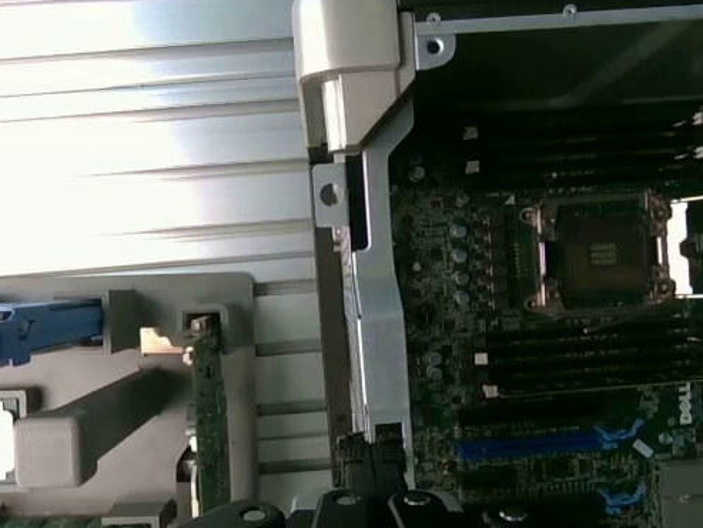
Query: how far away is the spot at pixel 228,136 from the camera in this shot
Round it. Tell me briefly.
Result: The camera is 0.37 metres from the spot at pixel 228,136.
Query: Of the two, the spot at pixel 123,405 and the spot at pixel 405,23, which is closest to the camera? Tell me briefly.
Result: Closer: the spot at pixel 405,23
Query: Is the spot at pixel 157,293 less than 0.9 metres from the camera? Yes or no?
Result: yes
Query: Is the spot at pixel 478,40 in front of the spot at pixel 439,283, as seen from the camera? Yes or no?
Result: yes
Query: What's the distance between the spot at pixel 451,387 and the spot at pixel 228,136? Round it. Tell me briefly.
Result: Roughly 0.22 metres.
